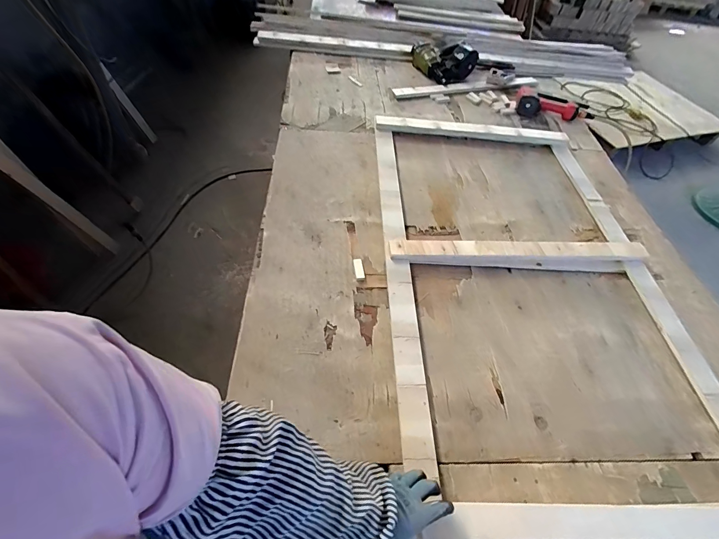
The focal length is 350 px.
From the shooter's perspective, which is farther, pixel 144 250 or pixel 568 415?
pixel 144 250

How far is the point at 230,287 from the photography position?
5.584ft

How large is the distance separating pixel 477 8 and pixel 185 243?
2.063 metres

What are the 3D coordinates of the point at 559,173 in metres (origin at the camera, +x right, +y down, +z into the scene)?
(0.714, -0.343, 1.242)

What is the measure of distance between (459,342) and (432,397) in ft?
0.506

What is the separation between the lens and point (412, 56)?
1619mm

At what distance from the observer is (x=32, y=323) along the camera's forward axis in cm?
18.2

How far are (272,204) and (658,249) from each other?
122.6 cm

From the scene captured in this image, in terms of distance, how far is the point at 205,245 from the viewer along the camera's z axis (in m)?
1.911

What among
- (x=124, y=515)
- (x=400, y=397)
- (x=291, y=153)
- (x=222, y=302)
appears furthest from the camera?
(x=222, y=302)

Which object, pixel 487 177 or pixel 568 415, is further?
pixel 487 177

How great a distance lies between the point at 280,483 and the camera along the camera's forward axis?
358mm

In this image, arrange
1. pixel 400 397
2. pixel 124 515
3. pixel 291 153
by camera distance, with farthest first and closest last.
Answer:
1. pixel 291 153
2. pixel 400 397
3. pixel 124 515

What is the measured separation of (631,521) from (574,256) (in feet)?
2.032

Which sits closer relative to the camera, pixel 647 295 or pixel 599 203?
pixel 647 295

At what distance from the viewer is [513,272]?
98.6 cm

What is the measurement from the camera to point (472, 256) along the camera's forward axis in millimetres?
958

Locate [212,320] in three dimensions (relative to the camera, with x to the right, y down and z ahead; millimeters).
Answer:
(-681, 234, 1605)

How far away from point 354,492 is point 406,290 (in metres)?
0.527

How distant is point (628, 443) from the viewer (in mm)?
737

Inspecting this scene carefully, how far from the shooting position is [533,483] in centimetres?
67.7

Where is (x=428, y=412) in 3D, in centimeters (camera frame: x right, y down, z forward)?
(14.2, 29.4, 71.4)

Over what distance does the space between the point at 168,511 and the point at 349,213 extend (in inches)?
35.38
